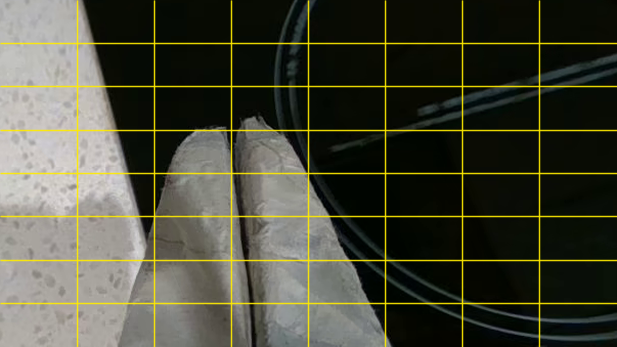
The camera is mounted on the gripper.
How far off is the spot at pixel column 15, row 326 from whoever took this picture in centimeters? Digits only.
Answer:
22.1
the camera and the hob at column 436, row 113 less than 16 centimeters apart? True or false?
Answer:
false
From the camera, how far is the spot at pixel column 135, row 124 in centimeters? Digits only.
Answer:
25.3
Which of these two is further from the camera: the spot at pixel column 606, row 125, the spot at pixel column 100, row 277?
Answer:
spot at pixel column 606, row 125
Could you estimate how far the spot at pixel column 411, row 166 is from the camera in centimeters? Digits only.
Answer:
26.3
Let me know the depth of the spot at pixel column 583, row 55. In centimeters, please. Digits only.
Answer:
29.3
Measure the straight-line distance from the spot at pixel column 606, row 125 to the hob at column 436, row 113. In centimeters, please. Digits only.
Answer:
6.5
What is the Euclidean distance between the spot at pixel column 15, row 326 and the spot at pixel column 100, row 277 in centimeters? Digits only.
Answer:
3.5
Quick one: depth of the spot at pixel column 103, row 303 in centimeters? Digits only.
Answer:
22.9
